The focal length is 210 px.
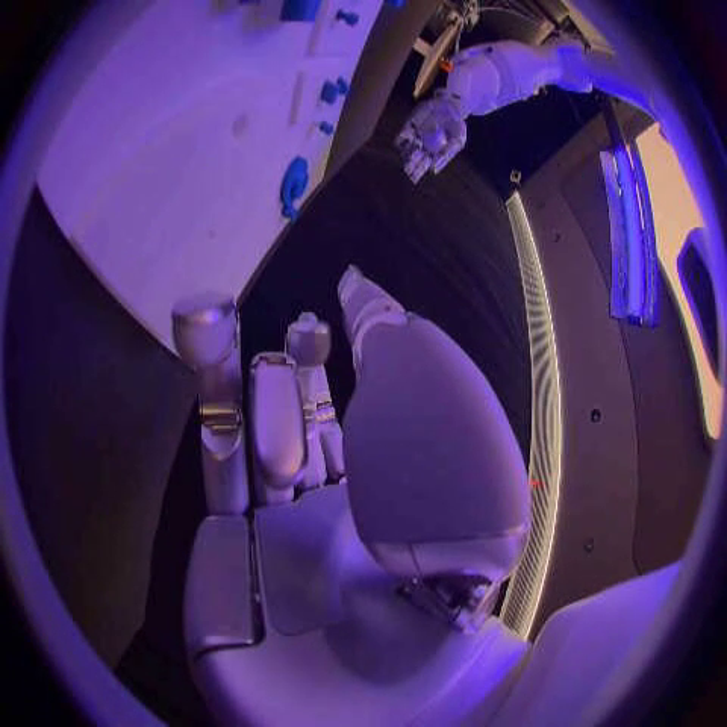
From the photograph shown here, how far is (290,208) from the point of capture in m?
0.274

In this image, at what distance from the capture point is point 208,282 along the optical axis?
0.594 ft

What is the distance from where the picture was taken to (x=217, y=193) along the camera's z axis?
13.0 centimetres

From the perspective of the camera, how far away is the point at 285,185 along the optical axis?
0.769 ft

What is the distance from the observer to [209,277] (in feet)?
0.594
